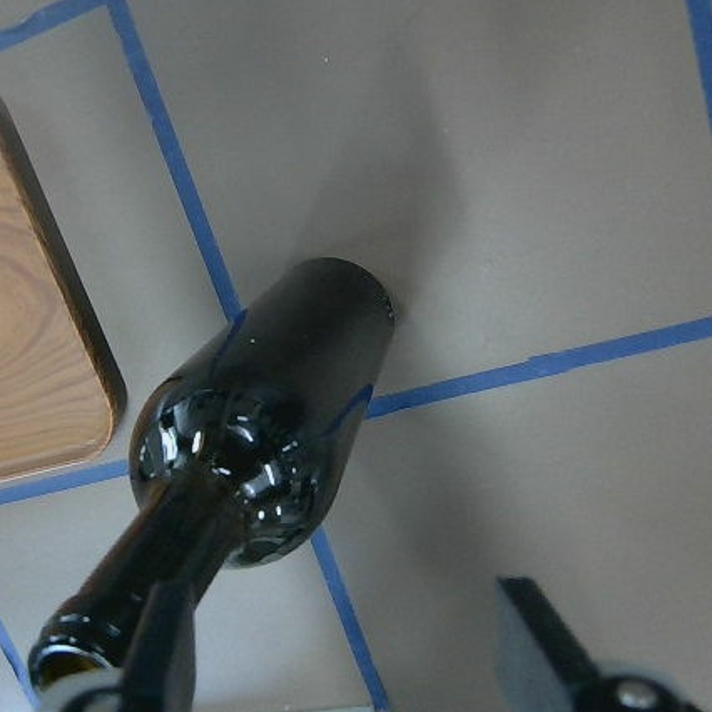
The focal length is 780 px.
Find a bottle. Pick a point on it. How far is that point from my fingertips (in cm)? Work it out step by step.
Where the fingertips would meet: pixel (341, 612), depth ≈ 16.0 cm
Bottle: pixel (241, 440), depth ≈ 23.0 cm
Forward = object depth - fingertip depth = 23.0 - 16.0 = 7.0 cm
Right of the fingertips ≈ -2.4 cm
Down from the fingertips ≈ -2.6 cm
Total distance = sqrt(forward^2 + right^2 + down^2) = sqrt(7.0^2 + (-2.4)^2 + (-2.6)^2) = 7.8 cm
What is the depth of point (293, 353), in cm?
26.8
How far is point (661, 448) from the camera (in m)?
0.385
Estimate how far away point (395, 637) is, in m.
0.458
